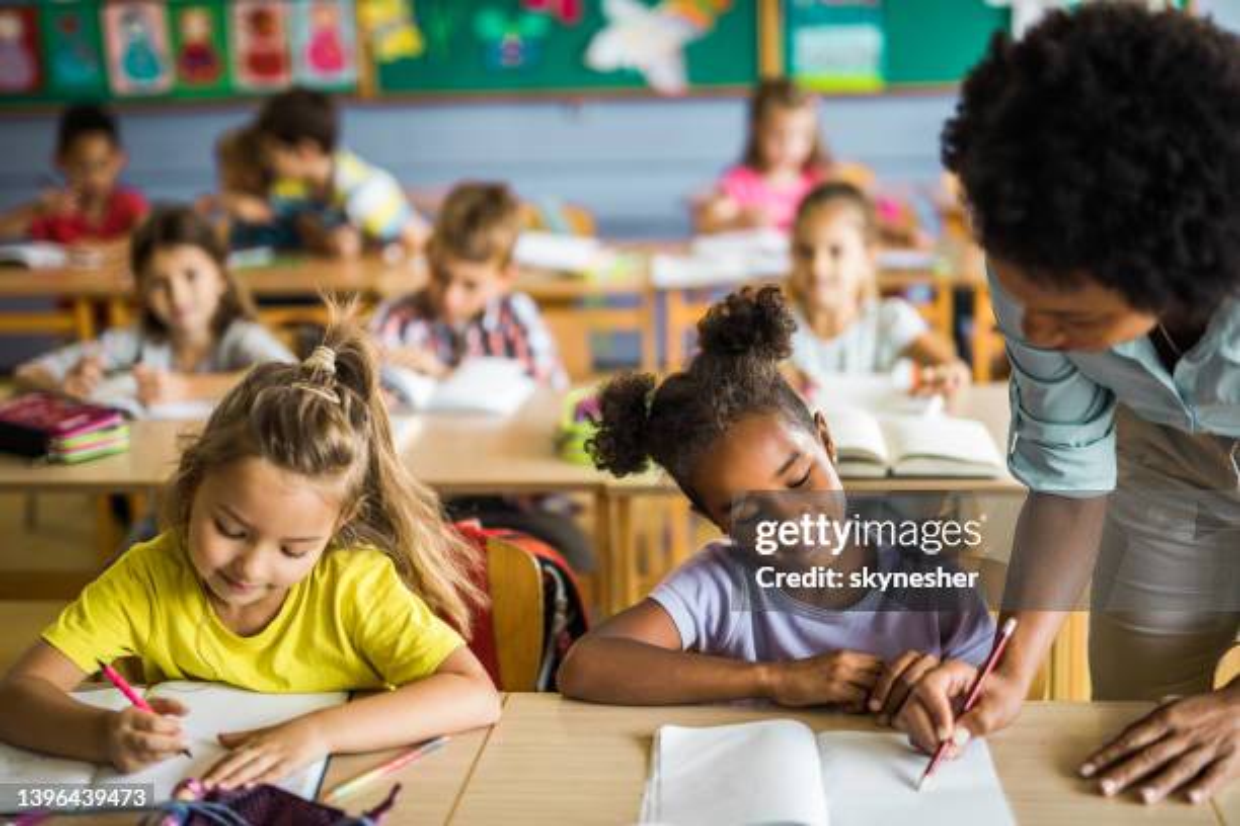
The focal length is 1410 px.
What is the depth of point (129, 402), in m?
2.877
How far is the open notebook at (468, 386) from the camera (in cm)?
287.7
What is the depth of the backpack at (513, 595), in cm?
186.3
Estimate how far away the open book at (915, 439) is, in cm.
234.4
